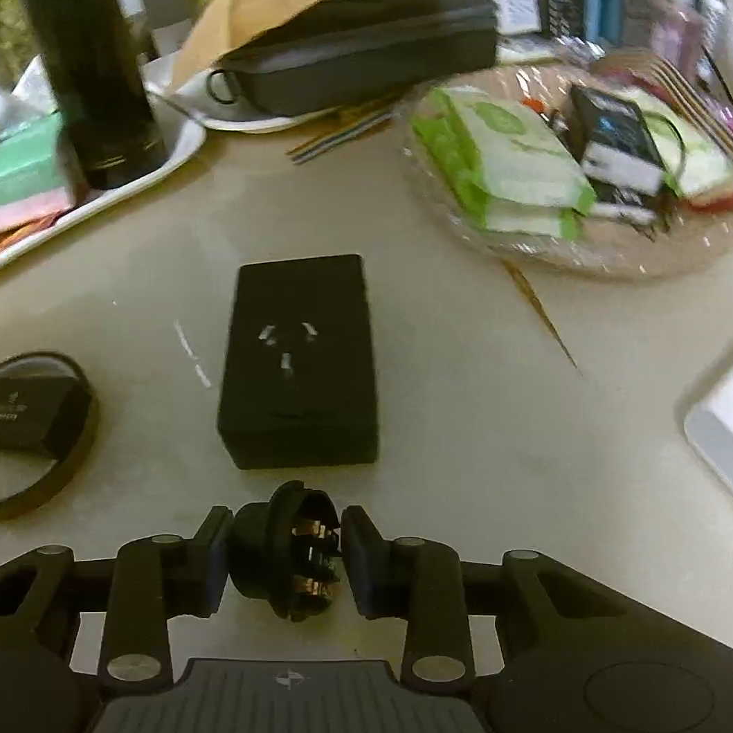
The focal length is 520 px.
Q: Does the small round black plug adapter at (284, 558) lie closer to the camera than the black rectangular power adapter at (301, 361), or farther from it?
A: closer
Q: Quick check: is the black rectangular power adapter at (301, 361) less than 4 cm wide?
A: no
Q: For moving the black rectangular power adapter at (301, 361) to the small round black plug adapter at (284, 558), state the direction in the image: up or down.
A: down
